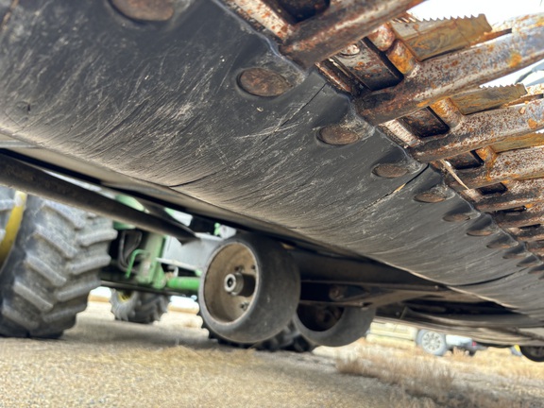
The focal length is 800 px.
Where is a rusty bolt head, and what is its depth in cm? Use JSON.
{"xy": [263, 82], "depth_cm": 35.9}
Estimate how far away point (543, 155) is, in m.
0.41
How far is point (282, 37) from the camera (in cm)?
35.1
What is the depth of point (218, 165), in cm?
38.7
